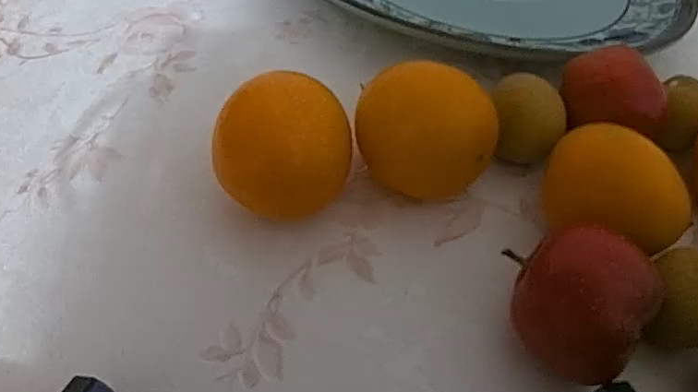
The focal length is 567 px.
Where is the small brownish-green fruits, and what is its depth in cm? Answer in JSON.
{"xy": [526, 117], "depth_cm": 14.0}
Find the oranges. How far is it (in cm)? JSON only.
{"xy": [282, 145], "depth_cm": 12.2}
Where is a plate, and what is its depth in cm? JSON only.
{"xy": [649, 37], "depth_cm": 17.0}
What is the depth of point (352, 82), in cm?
17.1
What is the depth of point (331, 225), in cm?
14.0
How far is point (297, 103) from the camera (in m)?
0.126
